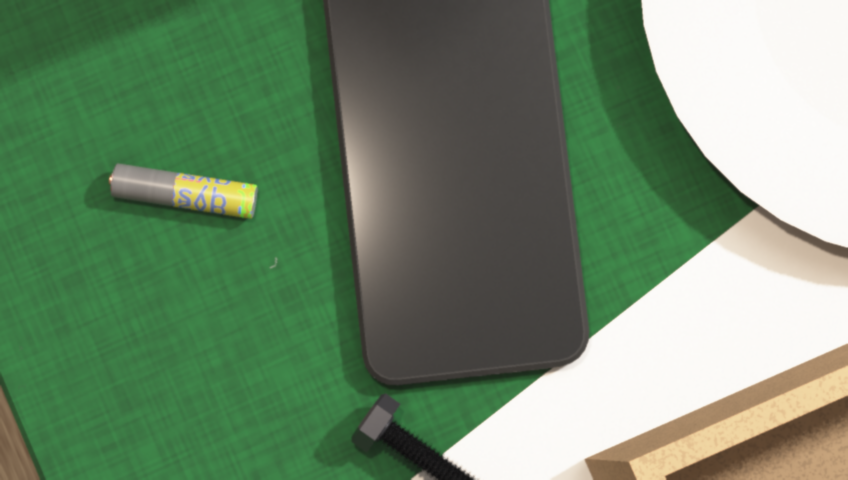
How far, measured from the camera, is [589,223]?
616mm

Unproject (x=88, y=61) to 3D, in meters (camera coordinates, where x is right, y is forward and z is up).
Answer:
(-0.105, 0.619, 0.056)

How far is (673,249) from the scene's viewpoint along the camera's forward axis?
61.6cm

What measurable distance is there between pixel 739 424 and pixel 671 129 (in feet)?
0.50

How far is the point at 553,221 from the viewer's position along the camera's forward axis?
1.993ft

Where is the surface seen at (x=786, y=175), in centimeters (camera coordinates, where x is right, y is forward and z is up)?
(11.1, 60.4, 2.0)

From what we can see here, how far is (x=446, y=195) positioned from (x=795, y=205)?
10.6cm

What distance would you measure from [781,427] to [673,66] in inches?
4.55

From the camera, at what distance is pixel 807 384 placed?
1.612 feet

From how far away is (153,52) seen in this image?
2.034 ft

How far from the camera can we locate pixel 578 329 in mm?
604

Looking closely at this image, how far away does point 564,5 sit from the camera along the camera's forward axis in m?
0.62

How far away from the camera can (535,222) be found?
607mm

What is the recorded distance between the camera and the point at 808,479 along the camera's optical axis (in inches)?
23.84

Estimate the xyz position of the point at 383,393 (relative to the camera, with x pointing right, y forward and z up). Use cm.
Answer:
(-1.3, 61.0, -4.7)

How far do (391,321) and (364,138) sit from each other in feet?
0.19

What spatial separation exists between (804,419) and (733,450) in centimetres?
2.4

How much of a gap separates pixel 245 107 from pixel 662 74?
13.0 centimetres
